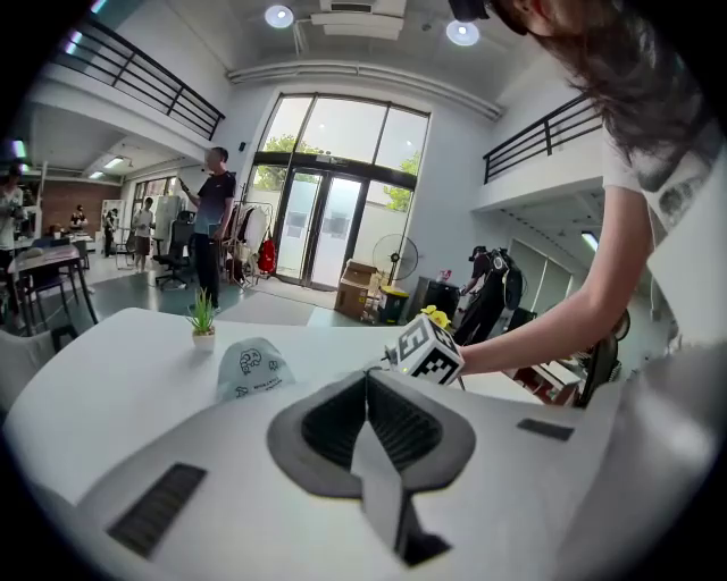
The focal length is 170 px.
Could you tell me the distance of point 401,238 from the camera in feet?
9.54

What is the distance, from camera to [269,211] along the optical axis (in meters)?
2.89

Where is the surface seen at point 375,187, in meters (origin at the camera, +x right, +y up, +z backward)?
(0.225, 1.962, -3.053)

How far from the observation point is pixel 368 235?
3.22 meters

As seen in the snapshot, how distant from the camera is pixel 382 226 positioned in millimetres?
3189

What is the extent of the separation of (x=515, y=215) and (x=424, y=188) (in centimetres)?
202.1

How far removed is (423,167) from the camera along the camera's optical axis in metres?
2.69

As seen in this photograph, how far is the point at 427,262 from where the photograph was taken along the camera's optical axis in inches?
117.05

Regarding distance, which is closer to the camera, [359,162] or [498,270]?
[498,270]

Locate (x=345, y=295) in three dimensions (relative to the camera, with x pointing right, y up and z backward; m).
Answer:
(-0.277, -0.115, -2.609)

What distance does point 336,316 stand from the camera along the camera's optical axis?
2.48 m

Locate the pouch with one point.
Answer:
(252, 369)

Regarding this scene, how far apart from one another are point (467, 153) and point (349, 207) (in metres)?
2.63

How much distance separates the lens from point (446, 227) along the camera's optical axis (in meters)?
2.88

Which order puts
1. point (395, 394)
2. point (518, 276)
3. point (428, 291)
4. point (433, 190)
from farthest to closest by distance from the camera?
point (433, 190), point (428, 291), point (518, 276), point (395, 394)

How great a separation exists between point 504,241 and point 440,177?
1.87 meters

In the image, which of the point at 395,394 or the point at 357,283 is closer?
the point at 395,394

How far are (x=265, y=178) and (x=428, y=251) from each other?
362.3 cm
